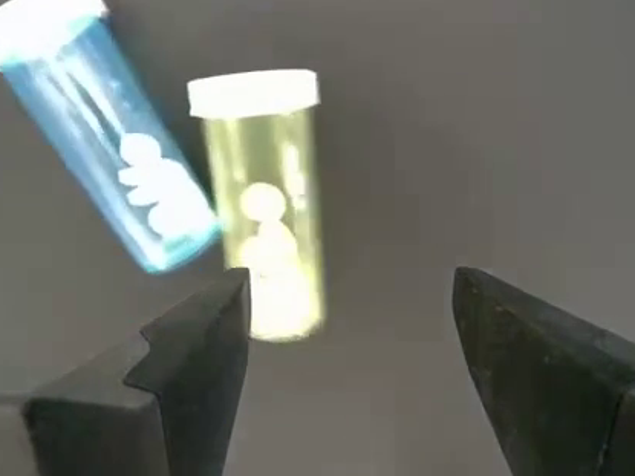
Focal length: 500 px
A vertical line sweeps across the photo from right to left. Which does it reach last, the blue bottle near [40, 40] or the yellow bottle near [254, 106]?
the blue bottle

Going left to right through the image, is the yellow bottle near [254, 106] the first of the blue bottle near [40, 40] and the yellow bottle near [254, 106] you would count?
no

